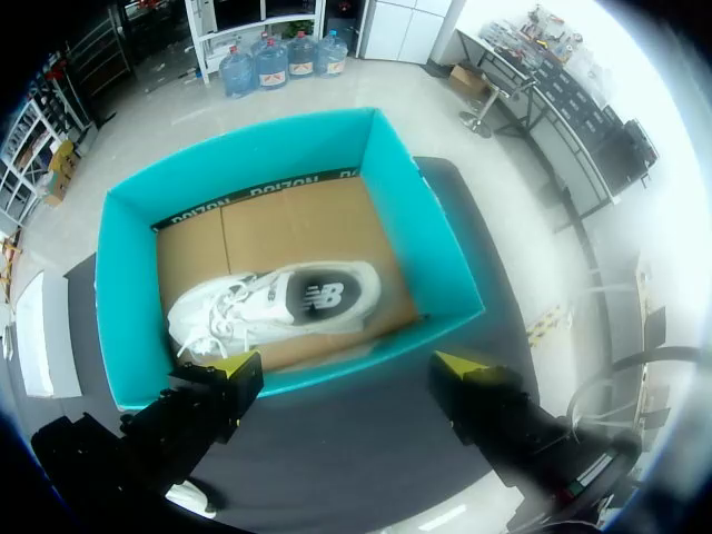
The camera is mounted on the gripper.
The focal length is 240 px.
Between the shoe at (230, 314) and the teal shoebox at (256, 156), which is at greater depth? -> teal shoebox
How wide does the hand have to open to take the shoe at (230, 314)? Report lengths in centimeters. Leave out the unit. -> 7.1
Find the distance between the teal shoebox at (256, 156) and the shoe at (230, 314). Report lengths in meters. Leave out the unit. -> 0.211
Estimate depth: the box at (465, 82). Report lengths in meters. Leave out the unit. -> 1.694
